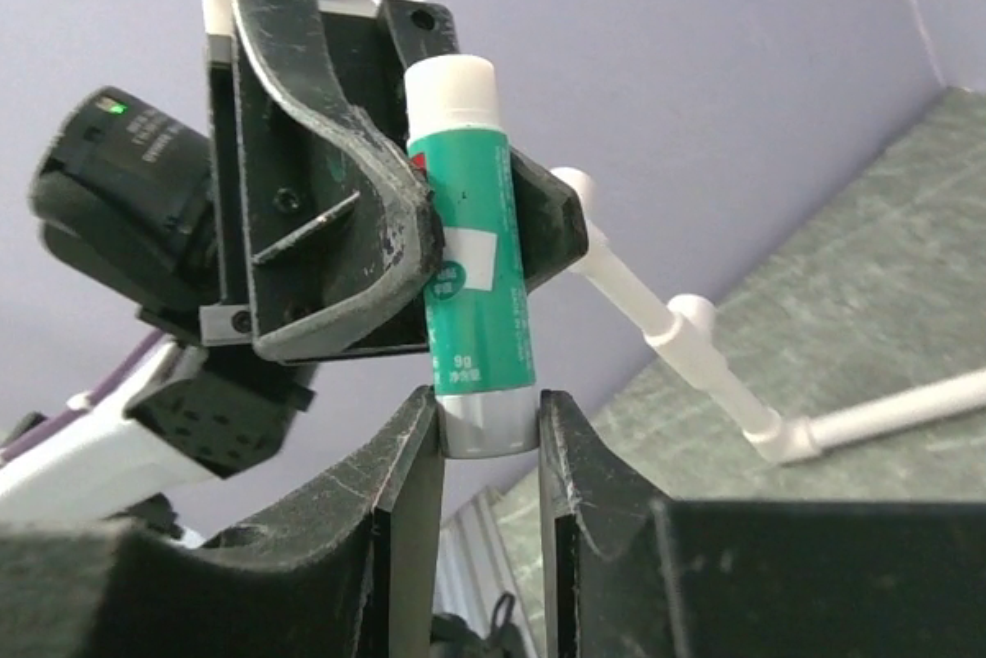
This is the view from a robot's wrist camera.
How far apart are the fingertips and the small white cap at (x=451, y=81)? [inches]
2.6

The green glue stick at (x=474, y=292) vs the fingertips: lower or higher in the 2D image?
Higher.

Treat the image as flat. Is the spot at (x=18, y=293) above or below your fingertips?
Above.

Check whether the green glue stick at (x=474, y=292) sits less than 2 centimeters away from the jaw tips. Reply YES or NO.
NO.

